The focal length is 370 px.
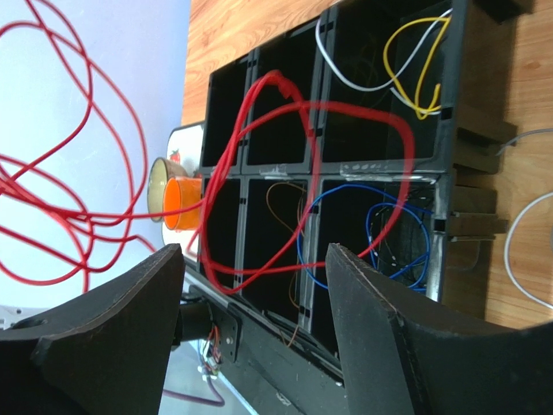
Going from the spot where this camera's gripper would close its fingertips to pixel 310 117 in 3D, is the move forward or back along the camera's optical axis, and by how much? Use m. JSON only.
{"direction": "forward", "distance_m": 0.168}

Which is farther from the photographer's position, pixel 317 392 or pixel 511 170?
pixel 317 392

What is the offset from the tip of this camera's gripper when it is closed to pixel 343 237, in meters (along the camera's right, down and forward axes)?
(0.067, 0.009, 0.178)

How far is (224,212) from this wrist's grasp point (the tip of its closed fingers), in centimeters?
37.2

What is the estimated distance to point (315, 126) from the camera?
312 mm

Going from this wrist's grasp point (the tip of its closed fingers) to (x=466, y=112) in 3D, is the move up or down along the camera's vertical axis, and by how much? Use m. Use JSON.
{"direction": "up", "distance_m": 0.072}

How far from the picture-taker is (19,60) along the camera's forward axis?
0.691 m

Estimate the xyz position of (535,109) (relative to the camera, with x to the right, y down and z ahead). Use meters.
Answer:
(0.174, -0.066, 0.258)

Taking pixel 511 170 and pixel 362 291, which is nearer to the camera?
pixel 362 291

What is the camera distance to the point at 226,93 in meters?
0.516

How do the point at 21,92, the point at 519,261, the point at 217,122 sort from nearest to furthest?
the point at 519,261
the point at 217,122
the point at 21,92

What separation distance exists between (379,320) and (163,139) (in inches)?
33.49

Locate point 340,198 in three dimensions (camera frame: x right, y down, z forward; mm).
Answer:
(54, -8, 320)

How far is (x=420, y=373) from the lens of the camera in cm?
6.3

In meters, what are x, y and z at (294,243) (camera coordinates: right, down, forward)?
(0.021, 0.043, 0.451)

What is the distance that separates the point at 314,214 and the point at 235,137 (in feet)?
0.498

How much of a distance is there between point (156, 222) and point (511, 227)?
742mm

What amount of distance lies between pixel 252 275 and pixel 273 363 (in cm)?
15.1

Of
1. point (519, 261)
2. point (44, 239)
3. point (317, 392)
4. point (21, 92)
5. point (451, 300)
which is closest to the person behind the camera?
point (451, 300)

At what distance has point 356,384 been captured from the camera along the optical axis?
10.2 centimetres

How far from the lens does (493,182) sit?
277 mm

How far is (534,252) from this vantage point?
0.255m

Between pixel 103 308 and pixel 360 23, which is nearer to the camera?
pixel 103 308

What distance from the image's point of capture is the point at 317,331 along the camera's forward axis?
32.0 centimetres

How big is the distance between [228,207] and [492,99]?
1.120 feet

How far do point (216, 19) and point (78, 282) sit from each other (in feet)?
2.049

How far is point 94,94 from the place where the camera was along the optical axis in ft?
2.532
